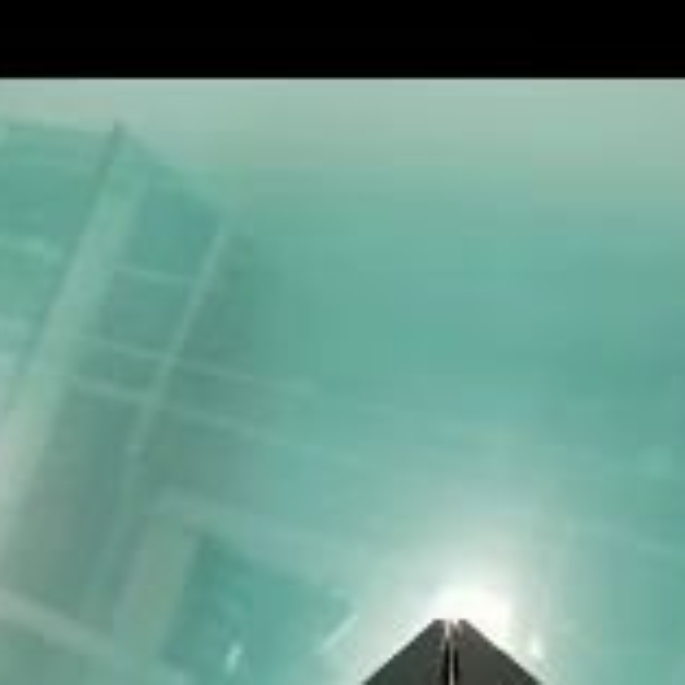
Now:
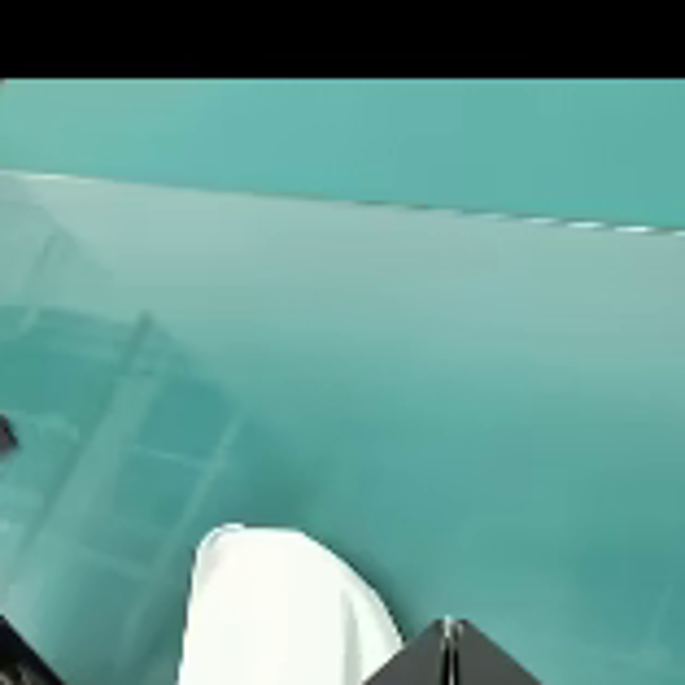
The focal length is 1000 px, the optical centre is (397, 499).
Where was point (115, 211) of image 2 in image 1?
out of view
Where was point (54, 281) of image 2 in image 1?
out of view
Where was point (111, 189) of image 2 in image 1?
out of view
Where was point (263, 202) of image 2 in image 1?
out of view
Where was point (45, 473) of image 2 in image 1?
out of view
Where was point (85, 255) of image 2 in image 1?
out of view
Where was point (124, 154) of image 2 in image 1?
out of view
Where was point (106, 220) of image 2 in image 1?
out of view
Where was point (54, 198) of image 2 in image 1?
out of view
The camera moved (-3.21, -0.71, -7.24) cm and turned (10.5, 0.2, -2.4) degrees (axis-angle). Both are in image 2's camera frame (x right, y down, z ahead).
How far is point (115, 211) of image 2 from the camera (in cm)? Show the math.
Match in image 1: out of view, so can't triangulate
Depth ≈ 88.2 cm
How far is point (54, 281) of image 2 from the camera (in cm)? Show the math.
Match in image 1: out of view, so can't triangulate
Depth ≈ 86.8 cm
